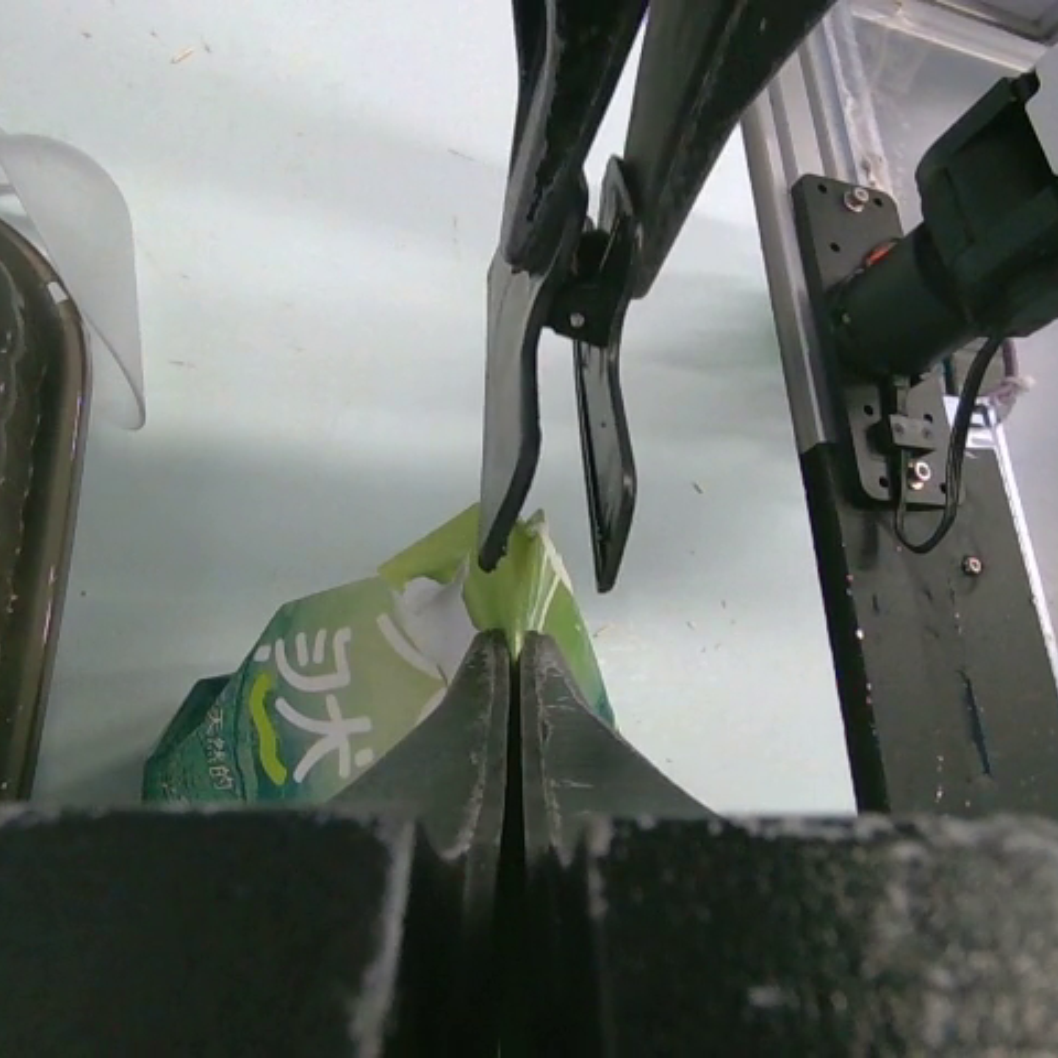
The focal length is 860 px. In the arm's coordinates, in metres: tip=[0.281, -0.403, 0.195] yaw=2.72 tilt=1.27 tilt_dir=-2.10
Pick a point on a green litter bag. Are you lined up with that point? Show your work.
Green litter bag: pixel (353, 662)
Spot straight below the gripper: (515, 638)
Error right in the picture ≈ -0.023 m
Error up in the picture ≈ 0.001 m
Picture right, in the arm's axes = (cos(yaw), sin(yaw)) = (cos(2.72), sin(2.72)) = (-0.912, 0.409)
Picture up, in the arm's axes = (-sin(yaw), cos(yaw)) = (-0.409, -0.912)
Move = error right · picture right + error up · picture up = -0.023 · (-0.912, 0.409) + 0.001 · (-0.409, -0.912) = (0.021, -0.010) m
Target = tip + move = (0.281, -0.403) + (0.021, -0.010) = (0.302, -0.413) m
Length of the move = √(0.021² + (-0.010)²) = 0.023 m
Lined up (within 0.02 m)? 0.023 ≥ 0.02, so no
